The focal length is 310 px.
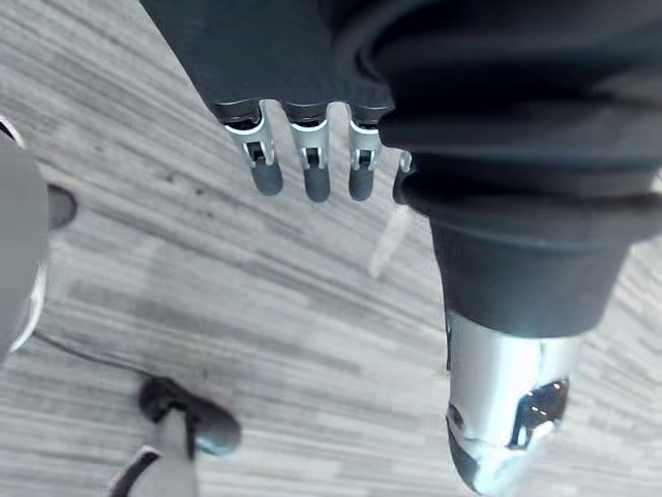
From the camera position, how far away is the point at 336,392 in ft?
2.433

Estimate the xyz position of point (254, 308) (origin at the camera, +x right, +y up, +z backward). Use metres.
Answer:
(-0.171, -0.101, -0.618)

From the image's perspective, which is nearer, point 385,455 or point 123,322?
point 123,322

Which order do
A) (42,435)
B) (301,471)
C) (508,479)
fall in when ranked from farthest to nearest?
(301,471)
(42,435)
(508,479)

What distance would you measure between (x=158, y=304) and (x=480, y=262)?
23.08 inches

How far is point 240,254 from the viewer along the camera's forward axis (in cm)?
59.2

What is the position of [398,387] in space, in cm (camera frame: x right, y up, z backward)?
(15.3, -34.9, -83.7)

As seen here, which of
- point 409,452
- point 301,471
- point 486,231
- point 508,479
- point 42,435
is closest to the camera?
point 486,231

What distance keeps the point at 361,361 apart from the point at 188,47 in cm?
76.1

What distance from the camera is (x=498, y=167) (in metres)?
0.059

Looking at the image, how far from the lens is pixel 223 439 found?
612 millimetres

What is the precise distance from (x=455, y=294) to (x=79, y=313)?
1.974 feet

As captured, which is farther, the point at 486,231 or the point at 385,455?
the point at 385,455

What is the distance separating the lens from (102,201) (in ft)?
1.587

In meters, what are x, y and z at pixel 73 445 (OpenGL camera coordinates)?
(-0.431, -0.304, -0.498)

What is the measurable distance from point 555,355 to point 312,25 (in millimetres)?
93

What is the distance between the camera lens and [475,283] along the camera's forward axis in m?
0.073

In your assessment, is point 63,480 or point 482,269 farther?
point 63,480

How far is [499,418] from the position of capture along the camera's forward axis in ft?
0.354

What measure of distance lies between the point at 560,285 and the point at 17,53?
667 millimetres

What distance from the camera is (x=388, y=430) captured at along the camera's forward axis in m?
0.837

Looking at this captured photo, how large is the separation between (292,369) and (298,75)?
66.5cm

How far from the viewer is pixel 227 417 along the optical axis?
0.619 m
